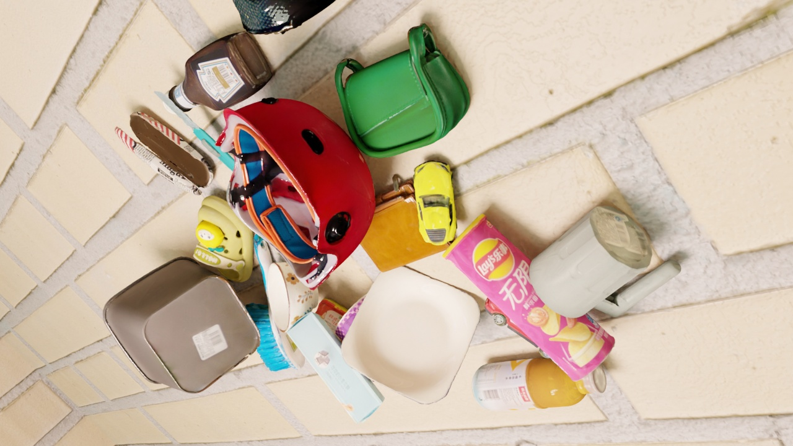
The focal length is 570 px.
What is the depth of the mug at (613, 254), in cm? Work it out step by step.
Edge pixels: (553, 310), (646, 232)
Real span ~ 13.2 cm
Span in pixels = sqrt((646 - 553)**2 + (310 - 232)**2) = 121 px
Depth = focal length * real span / span in pixels = 570 * 13.2 / 121 = 62.2 cm
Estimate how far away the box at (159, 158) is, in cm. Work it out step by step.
Edge pixels: (115, 128), (204, 194)
Real span ~ 17.3 cm
Span in pixels = sqrt((204 - 115)**2 + (194 - 128)**2) = 111 px
Depth = focal length * real span / span in pixels = 570 * 17.3 / 111 = 88.8 cm
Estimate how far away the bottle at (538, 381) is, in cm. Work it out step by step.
Edge pixels: (472, 387), (605, 380)
Real span ~ 18.3 cm
Span in pixels = sqrt((605 - 472)**2 + (387 - 380)**2) = 133 px
Depth = focal length * real span / span in pixels = 570 * 18.3 / 133 = 78.4 cm
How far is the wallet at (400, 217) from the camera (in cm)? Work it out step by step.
Edge pixels: (395, 175), (436, 254)
Real span ~ 11.9 cm
Span in pixels = sqrt((436 - 395)**2 + (254 - 175)**2) = 89 px
Depth = focal length * real span / span in pixels = 570 * 11.9 / 89 = 76.2 cm
